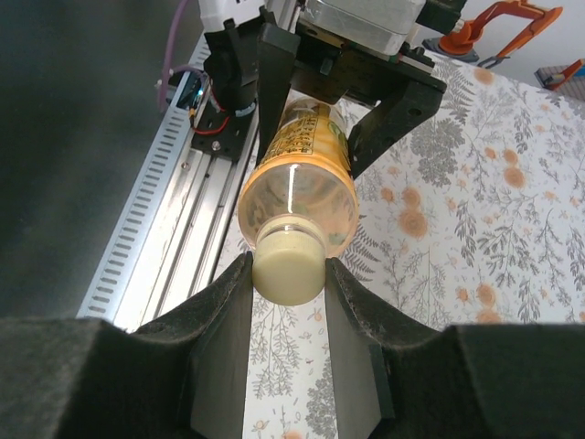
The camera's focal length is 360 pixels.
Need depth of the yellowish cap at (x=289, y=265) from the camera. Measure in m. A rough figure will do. Its depth is about 0.13 m.
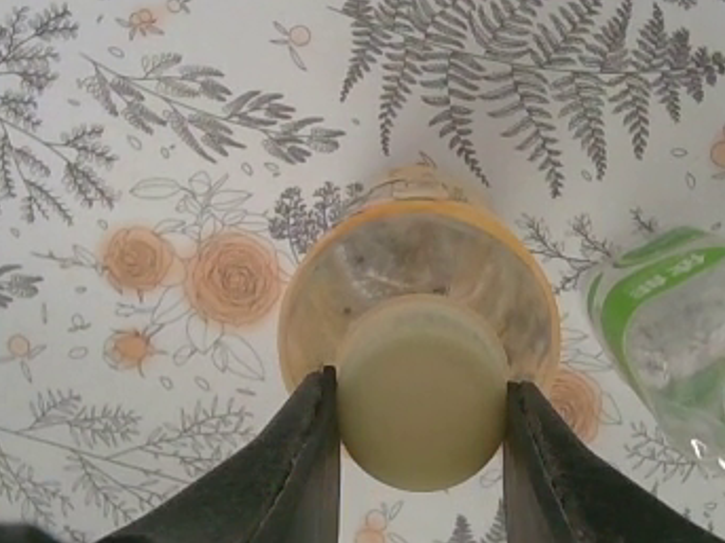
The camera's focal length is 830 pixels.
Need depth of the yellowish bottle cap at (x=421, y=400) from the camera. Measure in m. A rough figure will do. Its depth is about 0.14 m.
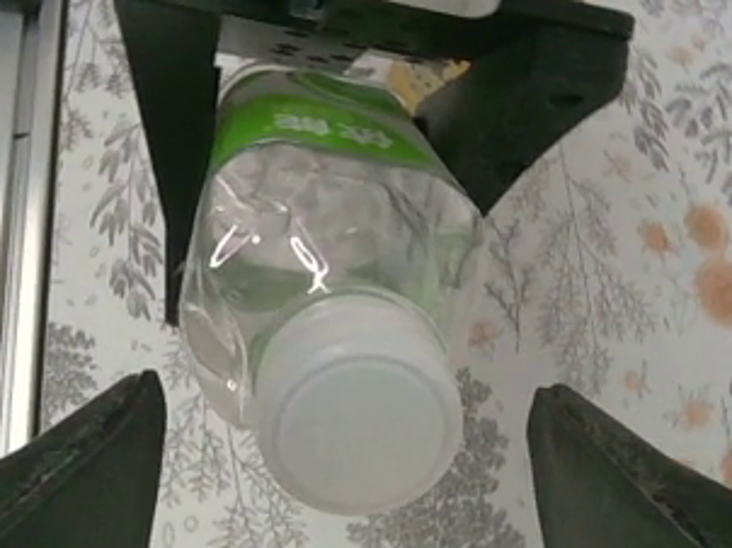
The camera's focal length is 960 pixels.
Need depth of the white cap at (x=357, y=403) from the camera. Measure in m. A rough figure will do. Its depth is about 0.14 m.
